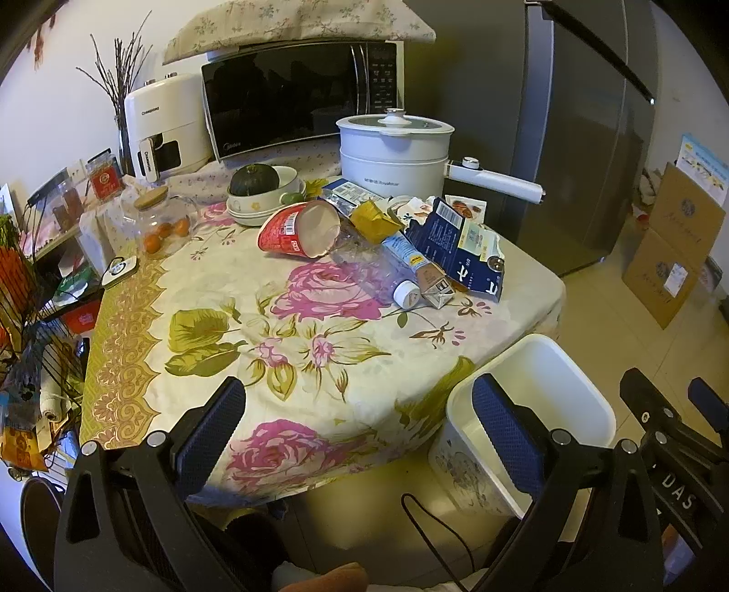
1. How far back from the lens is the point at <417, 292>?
32.8 centimeters
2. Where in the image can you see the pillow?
This image doesn't seem to have a pillow in it.
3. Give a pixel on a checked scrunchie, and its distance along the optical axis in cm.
I don't see any checked scrunchie in this image.
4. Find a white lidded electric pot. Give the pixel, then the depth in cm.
<393, 150>, 42.6 centimeters
